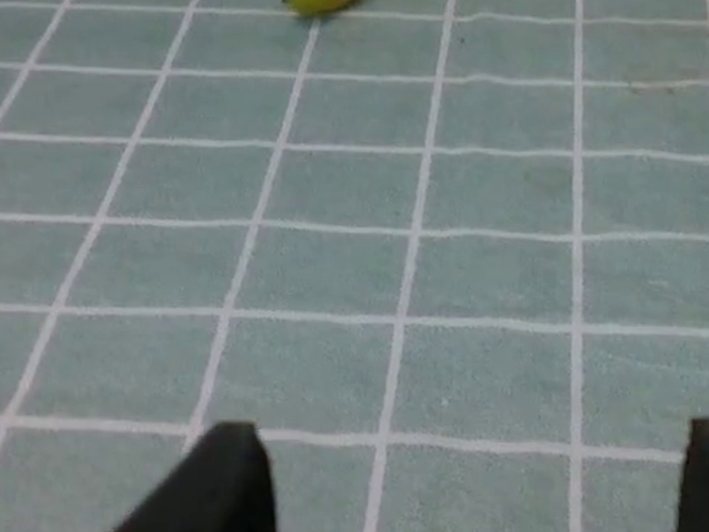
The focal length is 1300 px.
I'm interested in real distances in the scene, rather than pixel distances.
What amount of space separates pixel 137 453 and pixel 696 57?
21.7 centimetres

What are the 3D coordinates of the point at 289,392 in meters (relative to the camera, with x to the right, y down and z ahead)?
(-0.015, 0.030, 0.313)

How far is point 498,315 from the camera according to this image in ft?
1.069

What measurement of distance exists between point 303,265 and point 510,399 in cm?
7.1

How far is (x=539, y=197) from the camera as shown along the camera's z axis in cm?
35.9

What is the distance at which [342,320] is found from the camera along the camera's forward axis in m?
0.329

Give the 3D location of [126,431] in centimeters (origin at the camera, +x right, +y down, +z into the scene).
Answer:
(-5.2, 3.8, 30.7)

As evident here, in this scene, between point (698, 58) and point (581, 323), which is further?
point (698, 58)

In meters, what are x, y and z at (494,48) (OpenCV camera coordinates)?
(0.045, -0.070, 0.416)

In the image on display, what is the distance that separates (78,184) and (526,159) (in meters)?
0.128

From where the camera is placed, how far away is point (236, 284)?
0.342 metres

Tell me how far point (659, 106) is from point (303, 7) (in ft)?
0.400

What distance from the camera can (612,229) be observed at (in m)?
0.347

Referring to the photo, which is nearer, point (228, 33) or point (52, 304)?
point (52, 304)

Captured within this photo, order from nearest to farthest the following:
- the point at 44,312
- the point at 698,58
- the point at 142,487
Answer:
the point at 142,487
the point at 44,312
the point at 698,58

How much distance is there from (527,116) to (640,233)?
62 mm

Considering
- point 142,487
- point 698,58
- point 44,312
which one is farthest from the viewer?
point 698,58

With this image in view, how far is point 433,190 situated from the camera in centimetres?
36.4

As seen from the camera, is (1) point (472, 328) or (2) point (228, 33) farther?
(2) point (228, 33)

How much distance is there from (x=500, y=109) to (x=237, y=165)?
0.081 metres

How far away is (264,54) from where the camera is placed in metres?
0.422

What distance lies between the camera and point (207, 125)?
0.395 m

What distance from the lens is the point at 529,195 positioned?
360 millimetres
